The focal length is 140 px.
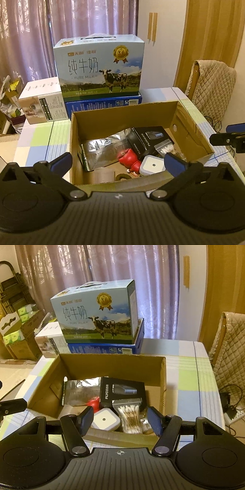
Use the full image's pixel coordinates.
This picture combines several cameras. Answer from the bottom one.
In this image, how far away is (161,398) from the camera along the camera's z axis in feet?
1.009

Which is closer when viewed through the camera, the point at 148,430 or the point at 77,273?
the point at 148,430

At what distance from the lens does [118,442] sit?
0.284 meters

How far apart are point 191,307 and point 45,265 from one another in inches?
63.67

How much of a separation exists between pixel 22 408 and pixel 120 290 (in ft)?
1.181

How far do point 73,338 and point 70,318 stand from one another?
0.282ft

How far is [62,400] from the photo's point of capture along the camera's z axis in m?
0.436

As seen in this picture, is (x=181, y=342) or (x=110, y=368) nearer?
(x=110, y=368)

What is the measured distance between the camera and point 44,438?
0.059 meters

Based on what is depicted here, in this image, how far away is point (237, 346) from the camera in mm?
477

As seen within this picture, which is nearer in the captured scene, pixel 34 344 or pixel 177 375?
pixel 177 375

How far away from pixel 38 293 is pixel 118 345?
5.658 ft

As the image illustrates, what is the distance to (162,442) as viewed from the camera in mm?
61

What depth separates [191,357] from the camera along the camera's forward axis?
0.533 metres

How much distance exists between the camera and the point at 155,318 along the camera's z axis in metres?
1.409

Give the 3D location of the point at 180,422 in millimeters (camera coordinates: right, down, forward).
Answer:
(38, 35, 82)

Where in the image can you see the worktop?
[189, 381]

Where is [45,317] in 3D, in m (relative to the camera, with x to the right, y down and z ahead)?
(-0.698, -0.466, 1.109)
